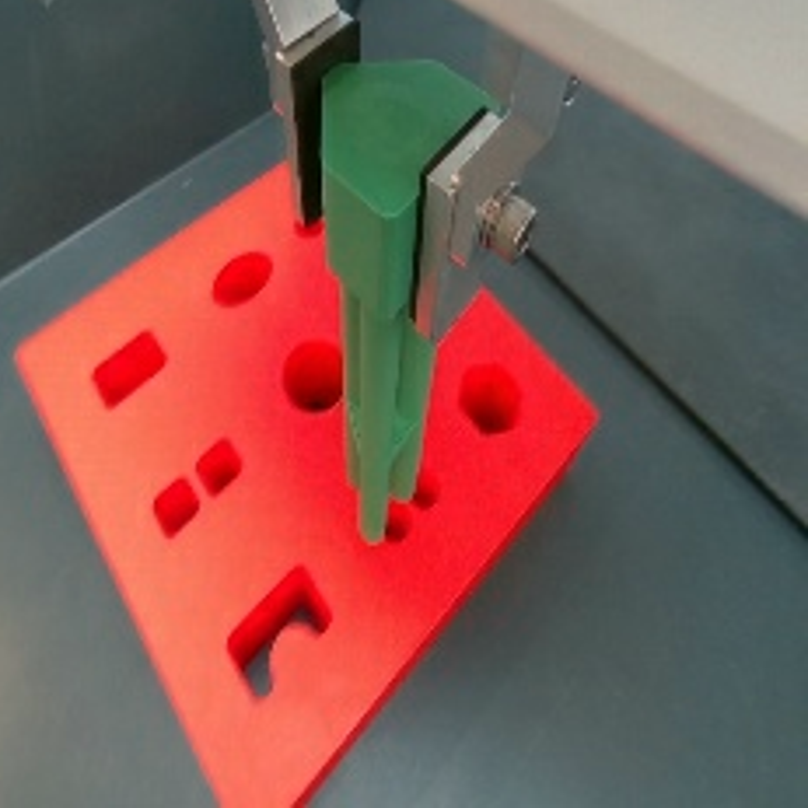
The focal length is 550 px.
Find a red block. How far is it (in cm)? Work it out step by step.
Pixel: (190, 404)
Opposite edges: (108, 285), (437, 634)
Size in pixels = √((437 - 108)² + (634 - 285)²) = 480 px
Physical size ≈ 23.0 cm
Depth = focal length × physical size / size in pixels = 550 × 23.0 / 480 = 26.4 cm
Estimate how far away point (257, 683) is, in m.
0.27
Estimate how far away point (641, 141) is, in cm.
34.9
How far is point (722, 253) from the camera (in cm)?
32.7
